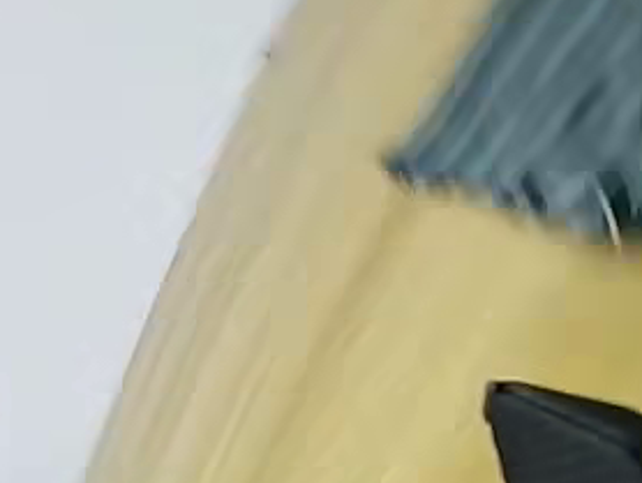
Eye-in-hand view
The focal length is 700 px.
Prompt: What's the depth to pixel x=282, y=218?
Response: 20.0 inches

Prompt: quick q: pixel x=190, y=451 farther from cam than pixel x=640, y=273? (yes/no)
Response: yes

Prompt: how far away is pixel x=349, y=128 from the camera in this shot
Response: 18.6 inches

